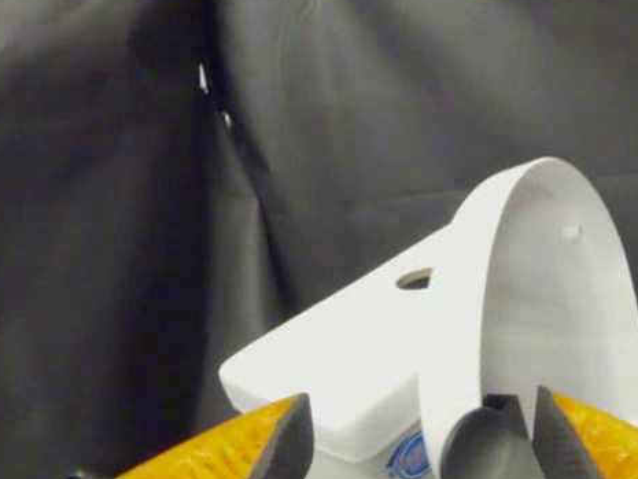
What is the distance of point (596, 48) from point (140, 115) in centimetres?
59.1

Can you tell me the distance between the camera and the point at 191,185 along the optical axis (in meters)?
0.600

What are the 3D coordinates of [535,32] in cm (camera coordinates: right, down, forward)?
(27.2, -32.2, 48.9)

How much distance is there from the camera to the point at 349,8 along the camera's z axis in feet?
1.949

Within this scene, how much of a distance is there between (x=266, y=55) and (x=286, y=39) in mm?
43

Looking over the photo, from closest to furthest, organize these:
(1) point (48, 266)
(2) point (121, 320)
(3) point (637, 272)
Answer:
(1) point (48, 266)
(2) point (121, 320)
(3) point (637, 272)

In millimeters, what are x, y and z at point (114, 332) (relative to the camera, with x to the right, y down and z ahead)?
(-226, 112, 443)

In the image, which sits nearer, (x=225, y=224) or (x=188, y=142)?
(x=188, y=142)

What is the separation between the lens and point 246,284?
2.183 feet

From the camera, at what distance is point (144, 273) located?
496 mm

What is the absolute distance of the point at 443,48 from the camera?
55.5 centimetres

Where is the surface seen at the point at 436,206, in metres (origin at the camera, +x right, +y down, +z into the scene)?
(0.170, -0.055, 0.638)

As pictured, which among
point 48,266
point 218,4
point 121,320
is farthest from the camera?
point 218,4

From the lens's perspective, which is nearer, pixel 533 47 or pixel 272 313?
pixel 533 47

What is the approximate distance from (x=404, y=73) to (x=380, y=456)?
0.562 m

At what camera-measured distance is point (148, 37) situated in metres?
0.501

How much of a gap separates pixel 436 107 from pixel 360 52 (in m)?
0.152

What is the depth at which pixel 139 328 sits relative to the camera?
47.5 cm

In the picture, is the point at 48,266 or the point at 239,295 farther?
the point at 239,295

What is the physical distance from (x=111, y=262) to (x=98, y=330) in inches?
3.27

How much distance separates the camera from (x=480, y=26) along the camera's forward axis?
0.520 metres

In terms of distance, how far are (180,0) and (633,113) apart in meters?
0.664

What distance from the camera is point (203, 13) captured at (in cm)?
62.1
